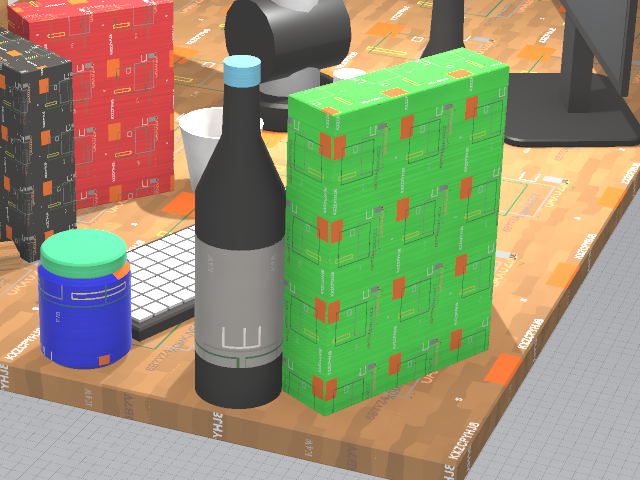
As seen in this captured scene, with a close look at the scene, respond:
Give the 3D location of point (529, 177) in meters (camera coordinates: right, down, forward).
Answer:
(0.231, -0.069, 2.102)

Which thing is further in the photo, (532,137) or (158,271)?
(532,137)

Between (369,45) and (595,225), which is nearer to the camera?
(595,225)

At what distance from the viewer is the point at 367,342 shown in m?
1.624

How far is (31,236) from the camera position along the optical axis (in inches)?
73.37

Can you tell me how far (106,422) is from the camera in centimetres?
320.4

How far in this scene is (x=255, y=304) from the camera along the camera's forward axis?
1590 millimetres

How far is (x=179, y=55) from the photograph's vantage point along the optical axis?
242.6 cm

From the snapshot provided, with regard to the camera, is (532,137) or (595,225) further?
(532,137)

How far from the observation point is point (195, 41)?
97.48 inches

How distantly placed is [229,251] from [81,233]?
0.188 metres

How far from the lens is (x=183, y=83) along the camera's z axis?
91.96 inches

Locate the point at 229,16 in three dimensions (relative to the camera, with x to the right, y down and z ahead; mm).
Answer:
(-105, -258, 2204)

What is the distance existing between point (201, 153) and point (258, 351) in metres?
0.434

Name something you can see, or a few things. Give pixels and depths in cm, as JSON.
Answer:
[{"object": "jar", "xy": [84, 299], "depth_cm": 164.8}, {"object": "bottle", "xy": [239, 254], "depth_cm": 156.7}]

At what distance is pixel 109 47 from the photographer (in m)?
1.935

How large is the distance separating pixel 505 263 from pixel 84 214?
43.9 cm

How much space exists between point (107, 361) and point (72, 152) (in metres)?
0.269
